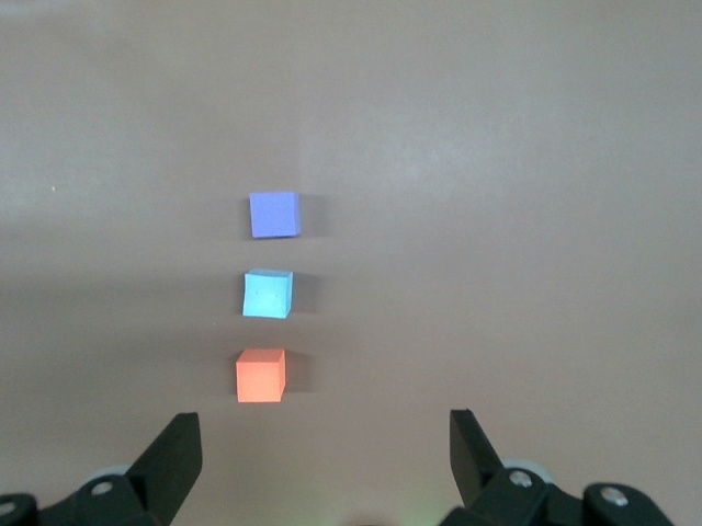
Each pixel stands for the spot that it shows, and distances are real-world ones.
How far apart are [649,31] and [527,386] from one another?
55.4cm

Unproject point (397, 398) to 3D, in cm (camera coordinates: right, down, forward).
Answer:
(7.0, 21.4, 67.8)

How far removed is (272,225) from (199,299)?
183 millimetres

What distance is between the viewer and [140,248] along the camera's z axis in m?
0.642

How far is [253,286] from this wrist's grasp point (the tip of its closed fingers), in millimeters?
448

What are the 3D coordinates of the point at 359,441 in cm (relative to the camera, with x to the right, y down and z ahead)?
(0.9, 28.7, 68.8)

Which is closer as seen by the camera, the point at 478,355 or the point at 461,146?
the point at 461,146

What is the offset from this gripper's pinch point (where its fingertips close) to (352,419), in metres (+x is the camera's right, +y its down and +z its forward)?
(0.009, 0.189, 0.518)

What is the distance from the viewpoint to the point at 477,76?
61.0 centimetres

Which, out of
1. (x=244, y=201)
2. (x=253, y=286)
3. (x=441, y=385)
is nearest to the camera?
(x=253, y=286)

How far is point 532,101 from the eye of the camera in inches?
24.21

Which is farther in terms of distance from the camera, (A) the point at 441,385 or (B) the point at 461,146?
(A) the point at 441,385

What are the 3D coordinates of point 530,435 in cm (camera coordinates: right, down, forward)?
(28.8, 27.9, 68.7)

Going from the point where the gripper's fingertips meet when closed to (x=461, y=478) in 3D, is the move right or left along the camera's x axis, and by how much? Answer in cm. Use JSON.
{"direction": "right", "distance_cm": 4.5}

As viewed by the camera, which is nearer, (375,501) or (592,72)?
(592,72)

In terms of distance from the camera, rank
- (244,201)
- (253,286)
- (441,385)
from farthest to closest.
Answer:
(441,385)
(244,201)
(253,286)

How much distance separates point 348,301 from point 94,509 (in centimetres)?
56.2

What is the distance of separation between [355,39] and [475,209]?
301 millimetres

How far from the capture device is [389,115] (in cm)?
61.7

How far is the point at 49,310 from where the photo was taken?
654 mm

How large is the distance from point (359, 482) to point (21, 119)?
76.1 cm

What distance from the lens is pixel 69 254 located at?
64.2cm

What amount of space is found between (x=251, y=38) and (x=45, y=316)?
0.527m

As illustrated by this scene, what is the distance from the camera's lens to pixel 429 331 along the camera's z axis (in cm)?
66.3

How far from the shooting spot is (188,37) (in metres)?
0.600

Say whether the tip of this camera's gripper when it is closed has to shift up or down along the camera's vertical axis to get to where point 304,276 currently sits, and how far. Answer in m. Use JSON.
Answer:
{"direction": "up", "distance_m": 0.041}

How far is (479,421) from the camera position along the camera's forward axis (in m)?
0.684
